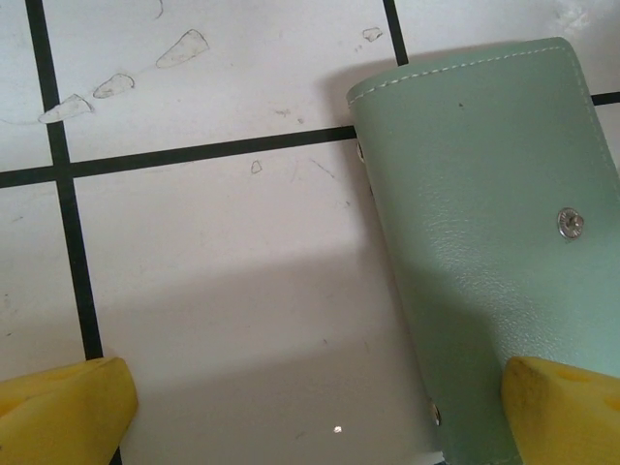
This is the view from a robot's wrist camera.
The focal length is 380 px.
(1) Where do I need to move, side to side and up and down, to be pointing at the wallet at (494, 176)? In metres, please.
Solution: 0.046 right, 0.042 up
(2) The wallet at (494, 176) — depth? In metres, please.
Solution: 0.098
